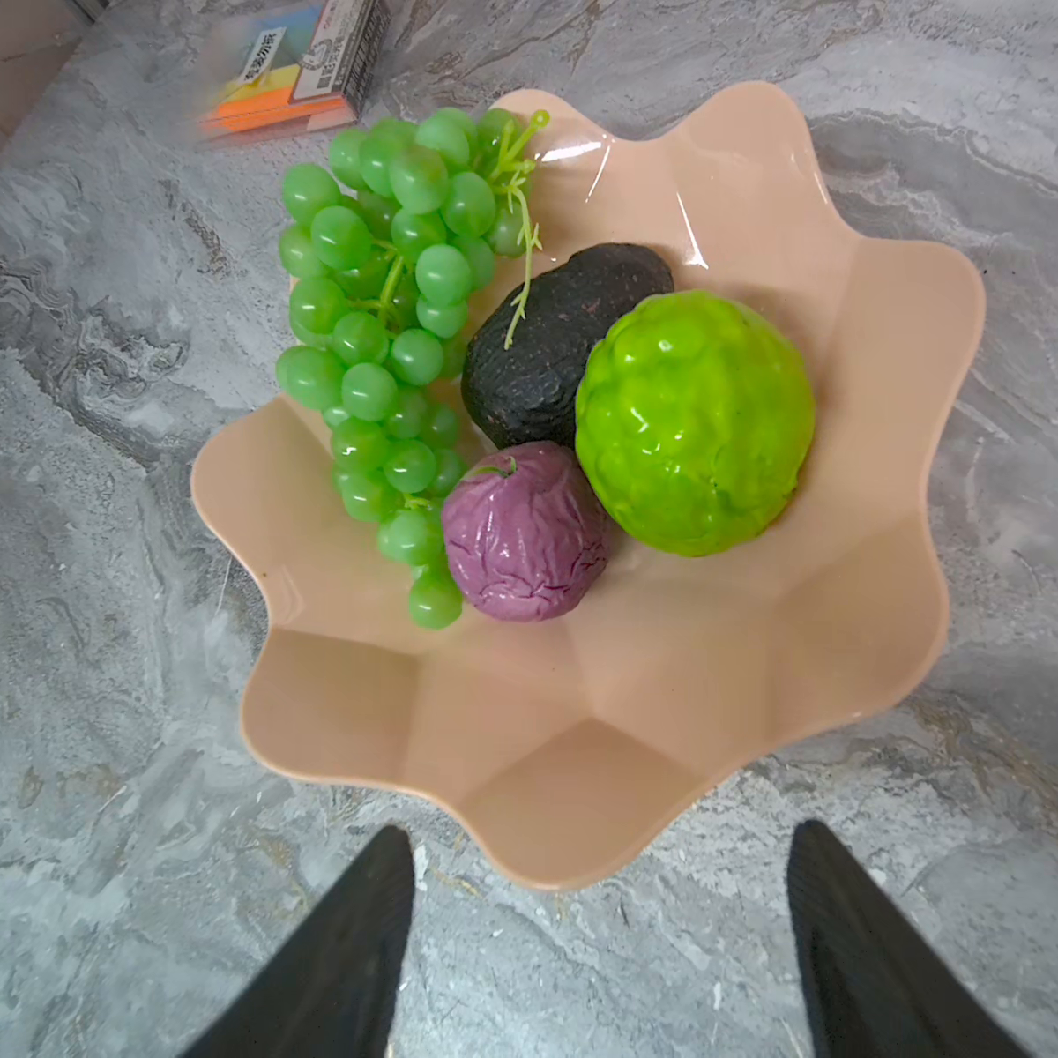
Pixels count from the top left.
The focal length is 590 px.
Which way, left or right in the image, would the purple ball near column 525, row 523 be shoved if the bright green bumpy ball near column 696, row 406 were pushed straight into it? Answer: Left.
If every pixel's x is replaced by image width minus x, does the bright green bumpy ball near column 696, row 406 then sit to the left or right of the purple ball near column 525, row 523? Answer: Left.
